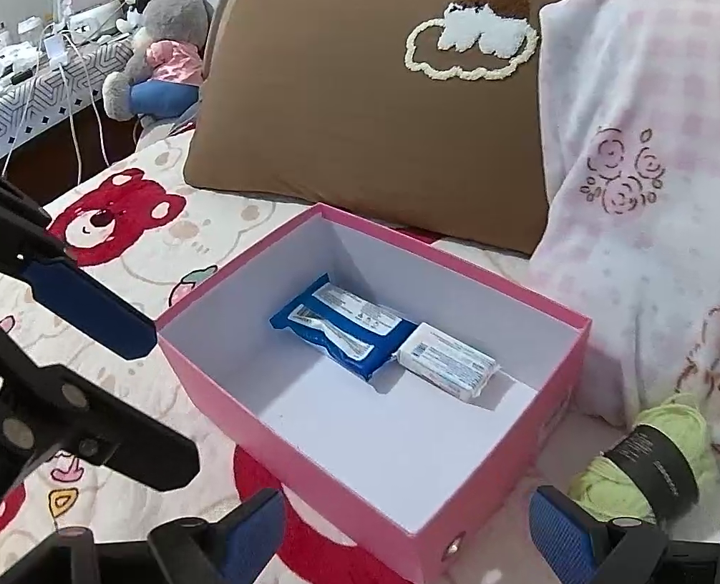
Prompt: How far is the cluttered side table at (23, 76) from where the picture was taken? Tell me briefly.
Response: Roughly 1120 millimeters.

Prompt: How far away does the spot at (174, 471) sit from the point where this was shot? Tell me briefly.
Response: Estimated at 137 millimeters.

Prompt: Would you say the green yarn ball at (646, 462) or the white wipes pack at (446, 369) is farther from the camera? Answer in a sentence.
Response: The white wipes pack is further.

Prompt: What's the z-distance of the blue packet at (342, 329) from the camera? Answer in a sentence.
Response: The blue packet at (342, 329) sits about 504 millimeters away.

Prompt: Which is further into the scene, the spot at (360, 31) or the spot at (410, 356)? Tell me briefly.
Response: The spot at (360, 31), by depth.

Prompt: Estimate depth: the brown pillow at (381, 90). Tell me briefly.
Response: Roughly 569 millimeters from the viewpoint.

Prompt: What's the camera depth reading for the spot at (290, 269)? Tell me briefly.
Response: Depth: 521 millimeters.

Prompt: Is the spot at (705, 184) less than 700 millimeters out from the lens? True or false?
Response: true

